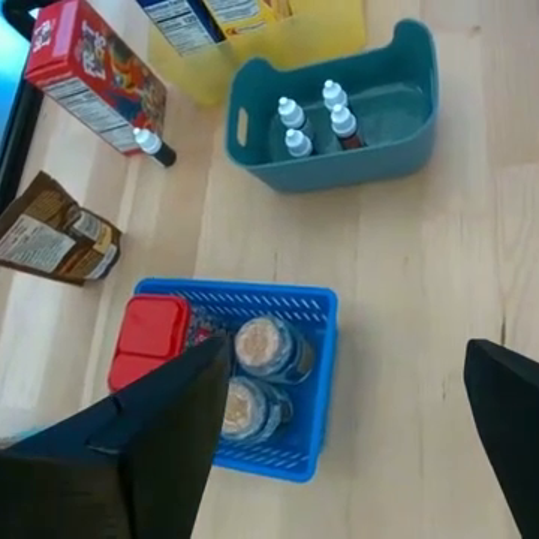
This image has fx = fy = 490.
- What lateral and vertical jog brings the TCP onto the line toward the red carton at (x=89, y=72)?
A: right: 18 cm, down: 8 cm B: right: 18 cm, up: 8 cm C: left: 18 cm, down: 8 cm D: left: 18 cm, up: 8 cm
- D: left: 18 cm, up: 8 cm
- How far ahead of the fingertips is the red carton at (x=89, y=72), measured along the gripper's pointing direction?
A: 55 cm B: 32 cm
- B: 32 cm
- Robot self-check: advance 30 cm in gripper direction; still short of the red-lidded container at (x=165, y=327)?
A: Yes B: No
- B: No
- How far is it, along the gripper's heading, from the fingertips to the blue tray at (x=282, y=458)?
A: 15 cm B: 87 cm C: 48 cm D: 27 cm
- A: 15 cm
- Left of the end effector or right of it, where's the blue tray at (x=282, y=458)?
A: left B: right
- A: left
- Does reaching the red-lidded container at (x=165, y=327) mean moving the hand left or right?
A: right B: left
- B: left
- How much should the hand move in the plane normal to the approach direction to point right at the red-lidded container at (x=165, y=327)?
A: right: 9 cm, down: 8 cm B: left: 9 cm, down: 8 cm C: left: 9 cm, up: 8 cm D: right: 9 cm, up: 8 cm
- B: left: 9 cm, down: 8 cm
